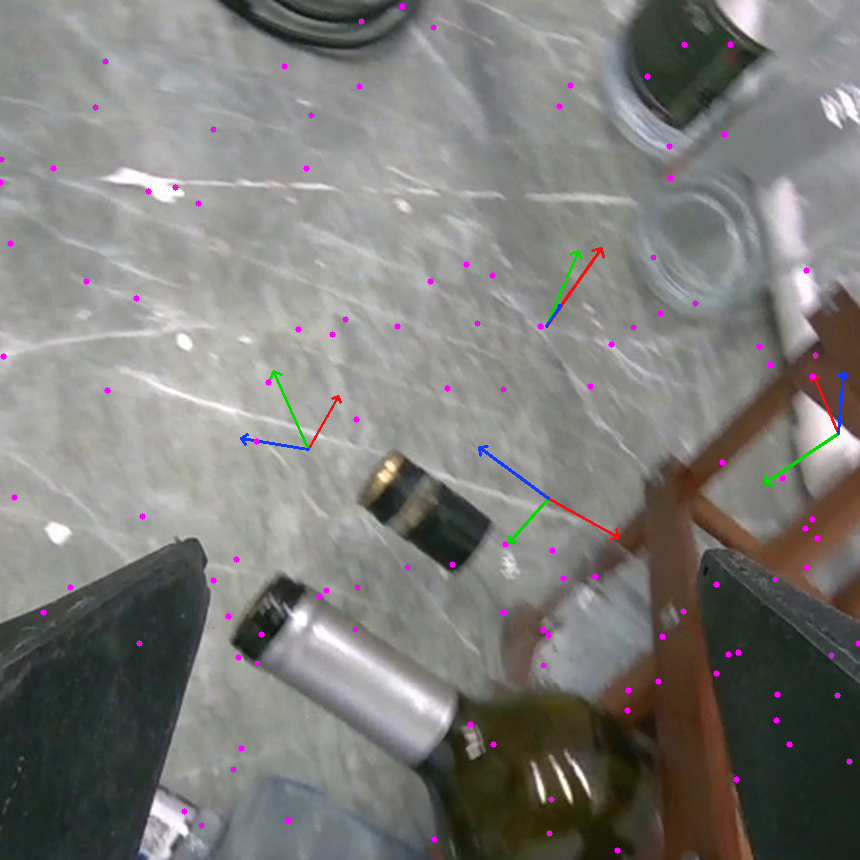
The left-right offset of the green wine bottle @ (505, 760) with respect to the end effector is 1.4 centimeters to the right.
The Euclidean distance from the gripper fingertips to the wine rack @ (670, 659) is 16.2 centimeters.
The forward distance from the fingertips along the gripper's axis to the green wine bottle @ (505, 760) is 1.6 centimeters.
